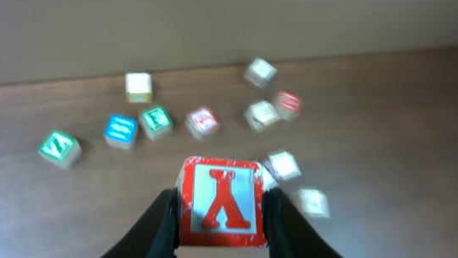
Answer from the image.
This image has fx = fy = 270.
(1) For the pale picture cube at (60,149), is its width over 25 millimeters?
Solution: yep
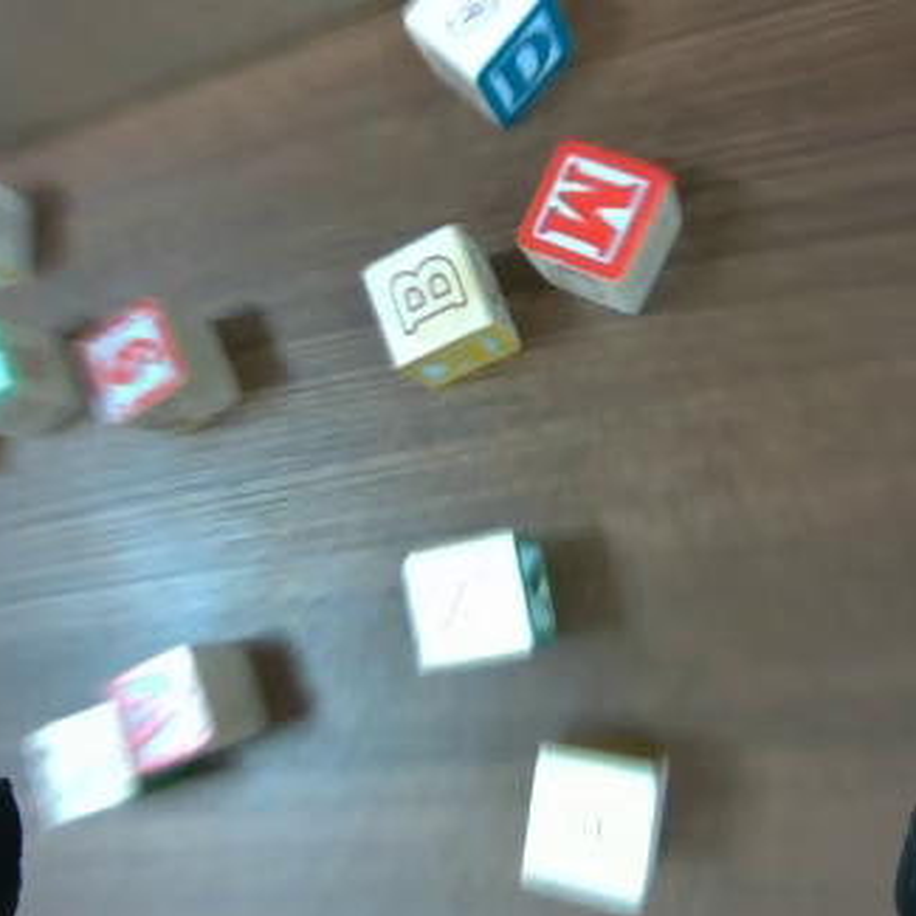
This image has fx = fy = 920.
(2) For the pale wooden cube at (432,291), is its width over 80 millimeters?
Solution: nope
